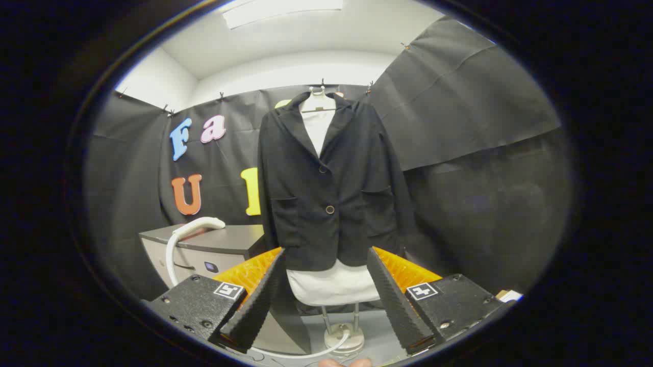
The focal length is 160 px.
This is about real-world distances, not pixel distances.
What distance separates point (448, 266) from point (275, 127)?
0.979 meters

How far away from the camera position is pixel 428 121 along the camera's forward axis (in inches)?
21.58

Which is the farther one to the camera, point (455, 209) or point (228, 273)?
point (455, 209)

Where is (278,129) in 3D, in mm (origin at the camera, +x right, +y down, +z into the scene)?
(-169, -209, 477)

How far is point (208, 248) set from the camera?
0.999ft

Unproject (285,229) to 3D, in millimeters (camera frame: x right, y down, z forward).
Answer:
(-123, 134, 422)

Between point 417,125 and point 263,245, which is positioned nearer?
point 263,245

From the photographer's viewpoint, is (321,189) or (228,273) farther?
(321,189)

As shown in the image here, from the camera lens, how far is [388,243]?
409mm

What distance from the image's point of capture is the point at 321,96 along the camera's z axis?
20.39 inches

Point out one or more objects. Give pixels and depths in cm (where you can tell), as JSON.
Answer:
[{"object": "white dress form", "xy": [331, 287], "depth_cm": 36.7}, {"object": "jacket", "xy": [329, 188], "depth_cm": 44.7}, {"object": "pale hanger", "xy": [318, 102]}]

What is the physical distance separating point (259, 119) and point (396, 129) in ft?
2.732

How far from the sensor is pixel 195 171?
0.804 m

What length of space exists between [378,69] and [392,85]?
30.94 inches

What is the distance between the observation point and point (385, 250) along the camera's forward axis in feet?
1.320

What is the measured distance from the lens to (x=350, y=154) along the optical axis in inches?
18.30

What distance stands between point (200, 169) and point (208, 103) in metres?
0.612

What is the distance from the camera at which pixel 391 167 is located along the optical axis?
47.9 cm
